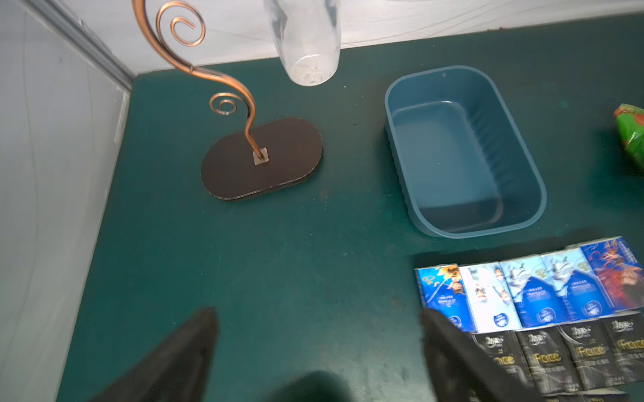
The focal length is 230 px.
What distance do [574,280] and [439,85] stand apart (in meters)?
0.300

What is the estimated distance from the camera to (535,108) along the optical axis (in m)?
0.374

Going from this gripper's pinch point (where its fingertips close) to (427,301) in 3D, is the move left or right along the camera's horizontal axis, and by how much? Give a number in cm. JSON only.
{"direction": "right", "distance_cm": 13.9}

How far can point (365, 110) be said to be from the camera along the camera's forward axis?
41.1cm

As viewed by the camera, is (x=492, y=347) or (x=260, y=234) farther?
(x=260, y=234)

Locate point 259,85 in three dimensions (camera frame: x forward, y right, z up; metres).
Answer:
(0.456, -0.119, 0.208)

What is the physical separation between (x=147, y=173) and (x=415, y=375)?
0.533 m

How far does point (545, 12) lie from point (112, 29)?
2.689 feet

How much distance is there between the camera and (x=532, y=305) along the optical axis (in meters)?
0.271

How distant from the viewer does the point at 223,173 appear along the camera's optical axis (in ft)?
1.279

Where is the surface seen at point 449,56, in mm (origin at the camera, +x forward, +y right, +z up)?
(425, 247, 245)

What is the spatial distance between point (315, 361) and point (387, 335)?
0.338ft

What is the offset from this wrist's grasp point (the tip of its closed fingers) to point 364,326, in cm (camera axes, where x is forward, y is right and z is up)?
(21.4, 6.3, -11.8)

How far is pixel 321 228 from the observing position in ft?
1.168

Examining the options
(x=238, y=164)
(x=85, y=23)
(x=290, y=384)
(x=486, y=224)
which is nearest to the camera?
(x=290, y=384)

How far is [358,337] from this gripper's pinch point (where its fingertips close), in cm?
25.4

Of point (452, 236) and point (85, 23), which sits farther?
point (85, 23)

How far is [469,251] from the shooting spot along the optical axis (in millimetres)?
319

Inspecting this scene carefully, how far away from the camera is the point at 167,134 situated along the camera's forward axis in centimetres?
44.8

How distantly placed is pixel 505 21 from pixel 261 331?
667 millimetres

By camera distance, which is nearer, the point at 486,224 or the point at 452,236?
the point at 452,236

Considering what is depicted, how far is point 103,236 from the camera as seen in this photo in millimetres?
398

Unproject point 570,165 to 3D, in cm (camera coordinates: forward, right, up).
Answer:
(33.8, 37.9, 4.1)

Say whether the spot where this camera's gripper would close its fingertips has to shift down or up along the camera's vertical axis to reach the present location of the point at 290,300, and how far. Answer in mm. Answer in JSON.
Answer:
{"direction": "down", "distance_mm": 94}

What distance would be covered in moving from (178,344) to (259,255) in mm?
290

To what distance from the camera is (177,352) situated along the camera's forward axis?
2.78 inches

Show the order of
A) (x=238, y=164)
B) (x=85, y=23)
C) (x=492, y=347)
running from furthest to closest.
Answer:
(x=85, y=23) > (x=238, y=164) > (x=492, y=347)
